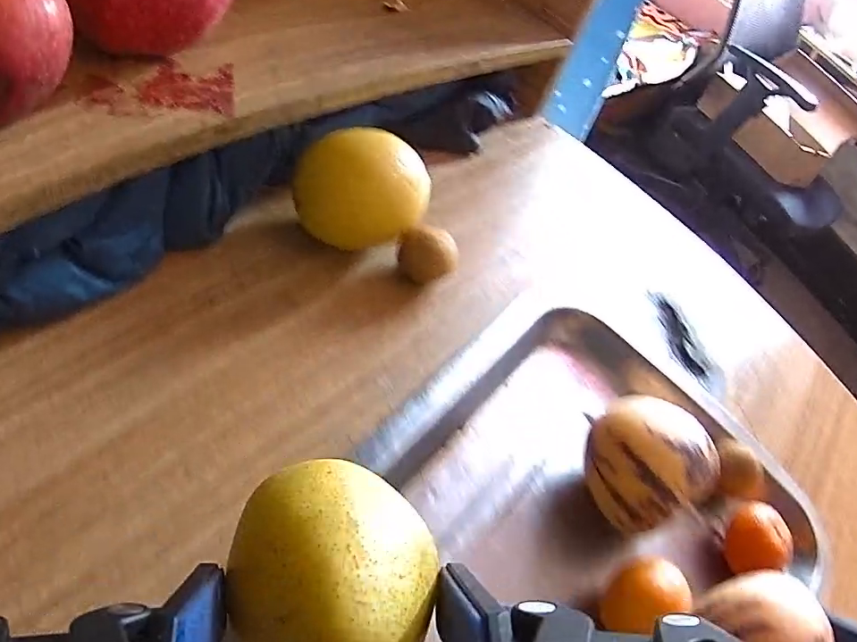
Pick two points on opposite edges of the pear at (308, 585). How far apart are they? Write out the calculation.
Physical span ≈ 4.4 cm
Endpoints: (227, 563), (429, 619)
Span in pixels = √((429 - 227)² + (619 - 563)²) = 210 px
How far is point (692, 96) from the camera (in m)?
1.324
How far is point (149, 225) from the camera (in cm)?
25.3
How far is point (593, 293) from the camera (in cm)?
32.2
